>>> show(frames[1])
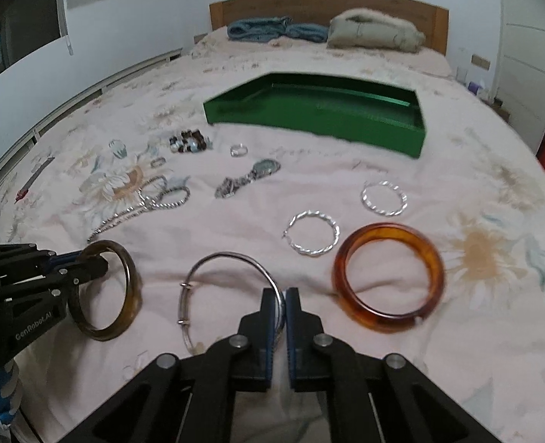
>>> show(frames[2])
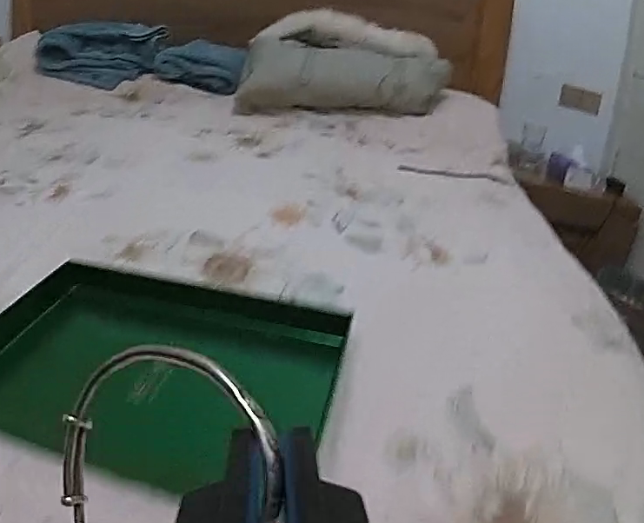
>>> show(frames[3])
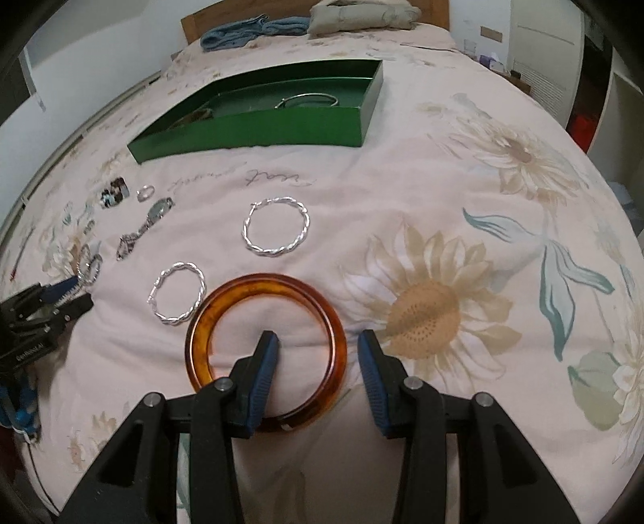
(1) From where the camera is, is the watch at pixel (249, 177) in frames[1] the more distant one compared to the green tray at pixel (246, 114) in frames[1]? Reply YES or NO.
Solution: NO.
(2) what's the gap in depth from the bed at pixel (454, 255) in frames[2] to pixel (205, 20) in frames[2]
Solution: 0.982m.
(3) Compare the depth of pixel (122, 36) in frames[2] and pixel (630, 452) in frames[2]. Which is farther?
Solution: Pixel (122, 36) in frames[2].
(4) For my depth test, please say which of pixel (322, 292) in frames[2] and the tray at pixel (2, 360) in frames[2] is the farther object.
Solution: Pixel (322, 292) in frames[2].
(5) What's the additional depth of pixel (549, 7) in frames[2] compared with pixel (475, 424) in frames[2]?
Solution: 1.205m.
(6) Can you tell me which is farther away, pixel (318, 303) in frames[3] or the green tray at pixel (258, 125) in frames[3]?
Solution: The green tray at pixel (258, 125) in frames[3].
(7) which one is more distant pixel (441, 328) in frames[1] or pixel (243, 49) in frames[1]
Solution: Pixel (243, 49) in frames[1].
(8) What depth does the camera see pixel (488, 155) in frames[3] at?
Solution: 0.146m.
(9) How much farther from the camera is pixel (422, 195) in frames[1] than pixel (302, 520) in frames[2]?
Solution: 0.094m.
